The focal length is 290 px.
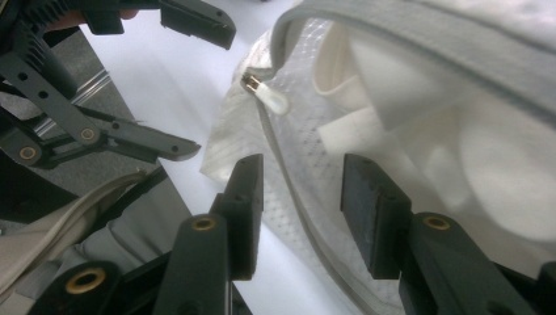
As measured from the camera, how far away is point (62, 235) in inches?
12.71

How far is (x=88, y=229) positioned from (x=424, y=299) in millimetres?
393

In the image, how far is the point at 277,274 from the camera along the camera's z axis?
0.176 metres

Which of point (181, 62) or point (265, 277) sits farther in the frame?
point (181, 62)

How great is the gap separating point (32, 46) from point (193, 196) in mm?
122

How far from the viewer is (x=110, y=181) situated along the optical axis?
38.6cm

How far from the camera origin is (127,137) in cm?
14.8

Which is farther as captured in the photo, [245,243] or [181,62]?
[181,62]

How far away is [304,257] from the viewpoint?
170mm

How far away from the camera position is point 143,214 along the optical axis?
30.5 centimetres

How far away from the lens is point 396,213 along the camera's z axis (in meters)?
0.073

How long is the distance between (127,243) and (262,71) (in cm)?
25.6

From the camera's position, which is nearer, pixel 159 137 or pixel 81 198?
pixel 159 137

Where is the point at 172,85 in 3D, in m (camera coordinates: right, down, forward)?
(-0.091, -0.062, 0.246)

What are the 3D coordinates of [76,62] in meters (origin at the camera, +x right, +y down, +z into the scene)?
(-0.828, -0.391, 1.166)

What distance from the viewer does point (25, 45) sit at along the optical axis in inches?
4.85

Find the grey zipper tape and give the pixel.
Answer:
[295, 190]

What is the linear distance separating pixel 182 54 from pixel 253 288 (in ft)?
0.670
